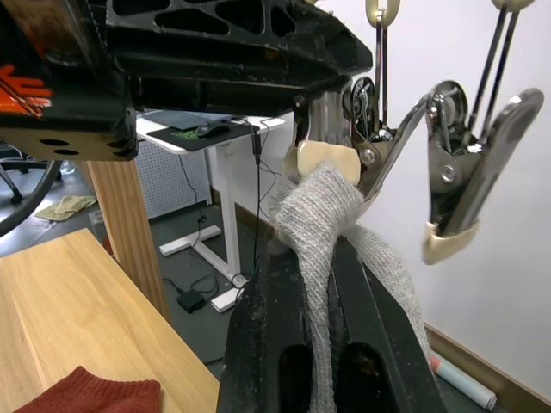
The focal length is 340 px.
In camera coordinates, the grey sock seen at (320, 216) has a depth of 3.1 inches.
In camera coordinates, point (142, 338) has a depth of 11.5 inches.
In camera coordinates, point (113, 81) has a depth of 2.9 inches.
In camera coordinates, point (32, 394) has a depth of 9.7 inches.
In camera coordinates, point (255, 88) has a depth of 3.3 inches.
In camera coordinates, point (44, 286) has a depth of 13.7 inches.
